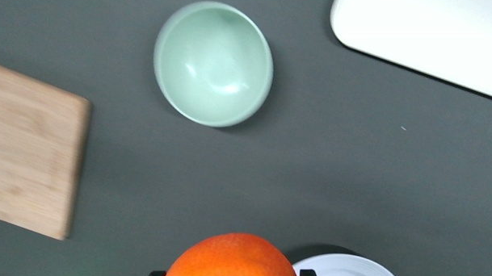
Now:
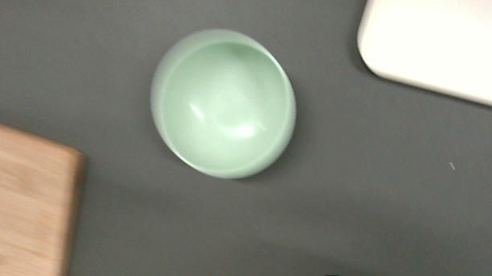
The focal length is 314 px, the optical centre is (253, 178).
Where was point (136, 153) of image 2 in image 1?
[137, 104]
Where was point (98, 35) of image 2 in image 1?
out of view
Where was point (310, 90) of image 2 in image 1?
[288, 56]
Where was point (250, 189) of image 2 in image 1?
[233, 139]
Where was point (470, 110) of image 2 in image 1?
[421, 81]
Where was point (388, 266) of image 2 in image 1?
[346, 210]
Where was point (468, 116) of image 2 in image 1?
[419, 86]
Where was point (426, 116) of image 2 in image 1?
[384, 84]
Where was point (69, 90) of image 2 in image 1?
[78, 44]
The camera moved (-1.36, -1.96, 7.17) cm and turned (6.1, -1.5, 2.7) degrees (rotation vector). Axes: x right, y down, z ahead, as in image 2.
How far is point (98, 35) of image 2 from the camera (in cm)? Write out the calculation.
Match in image 1: out of view, so can't triangulate
Estimated depth: about 35.0 cm
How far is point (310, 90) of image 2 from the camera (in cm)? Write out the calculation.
Match in image 1: (288, 56)
Lens distortion: small
Corrected for the turn = (288, 56) rotated by (-6.1, 1.5, -2.7) degrees = (290, 91)
Shift in x = 290 - 310 = -20 px
Pixels from centre = 290 - 253 = 37 px
Depth = (focal length * move right - pixels from centre * move ahead) / shift = (314 * (-1.36) - 37 * 7.17) / (-20) = (-427.04 - 265.29) / (-20) = -692.33 / (-20) = 34.6 cm
